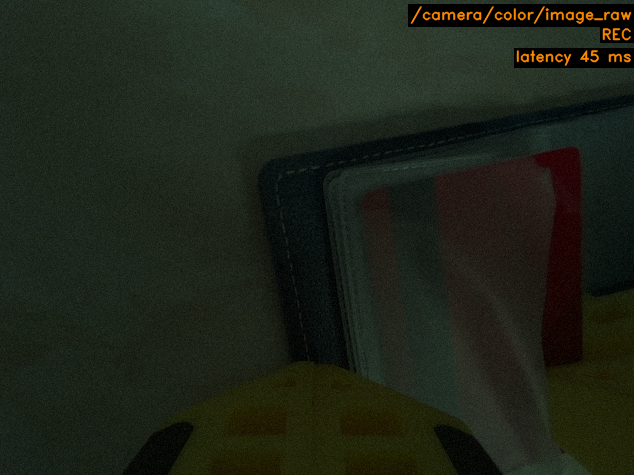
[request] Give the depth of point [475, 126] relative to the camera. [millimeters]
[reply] 102 millimeters
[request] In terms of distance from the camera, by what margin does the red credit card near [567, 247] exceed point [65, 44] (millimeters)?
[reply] 30 millimeters
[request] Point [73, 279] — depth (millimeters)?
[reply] 74 millimeters
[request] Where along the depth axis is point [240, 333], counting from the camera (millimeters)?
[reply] 88 millimeters
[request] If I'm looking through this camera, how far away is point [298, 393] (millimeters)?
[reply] 74 millimeters
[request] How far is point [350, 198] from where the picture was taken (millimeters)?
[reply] 86 millimeters
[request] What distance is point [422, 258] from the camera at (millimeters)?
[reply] 92 millimeters
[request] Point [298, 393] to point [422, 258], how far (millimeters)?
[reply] 42 millimeters
